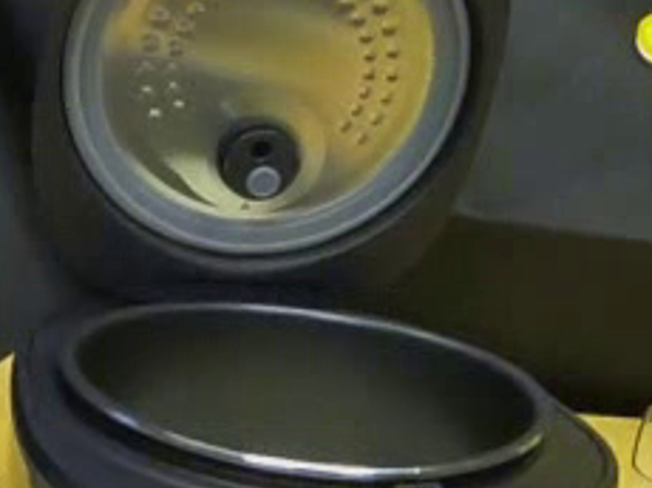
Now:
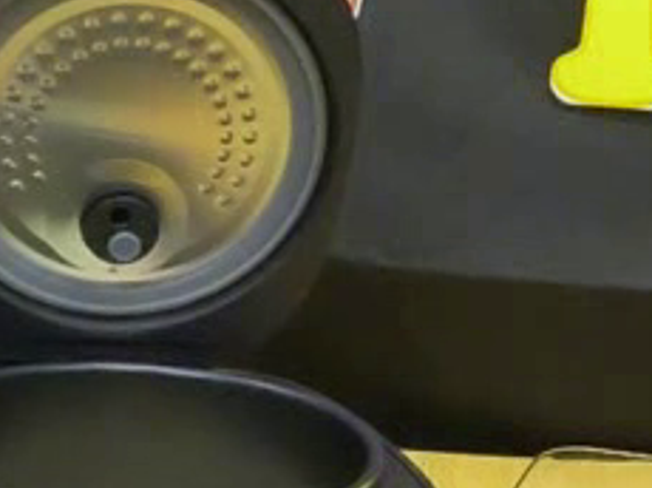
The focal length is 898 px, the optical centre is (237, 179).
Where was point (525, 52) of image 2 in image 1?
[615, 10]
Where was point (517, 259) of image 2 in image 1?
[599, 217]
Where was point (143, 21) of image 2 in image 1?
out of view
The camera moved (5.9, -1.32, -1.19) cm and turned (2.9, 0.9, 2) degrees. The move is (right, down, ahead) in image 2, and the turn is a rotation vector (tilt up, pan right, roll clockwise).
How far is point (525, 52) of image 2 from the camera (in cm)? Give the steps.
In image 1: (615, 10)
Lens distortion: too large to triangulate
Estimated depth ≈ 72.5 cm
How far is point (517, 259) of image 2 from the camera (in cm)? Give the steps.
In image 1: (599, 217)
Lens distortion: too large to triangulate
Estimated depth ≈ 71.4 cm
